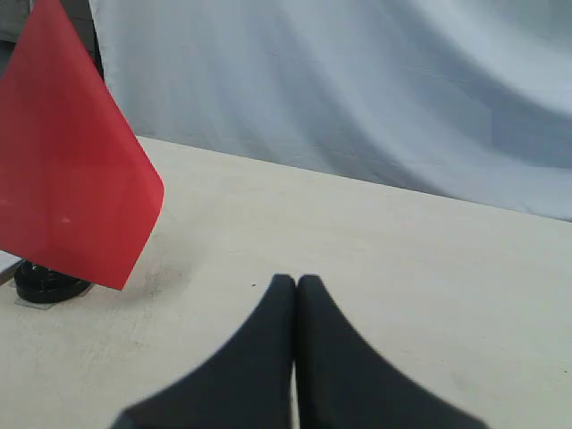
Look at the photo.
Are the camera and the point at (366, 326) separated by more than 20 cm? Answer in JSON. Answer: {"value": true}
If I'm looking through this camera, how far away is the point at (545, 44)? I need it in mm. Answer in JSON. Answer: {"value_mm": 1006}
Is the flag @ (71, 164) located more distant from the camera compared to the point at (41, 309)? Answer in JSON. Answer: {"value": false}
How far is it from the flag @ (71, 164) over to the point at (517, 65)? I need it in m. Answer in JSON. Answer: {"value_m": 1.030}
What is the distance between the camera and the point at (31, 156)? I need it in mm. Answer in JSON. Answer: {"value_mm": 327}
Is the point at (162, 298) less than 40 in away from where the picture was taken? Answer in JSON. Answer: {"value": true}
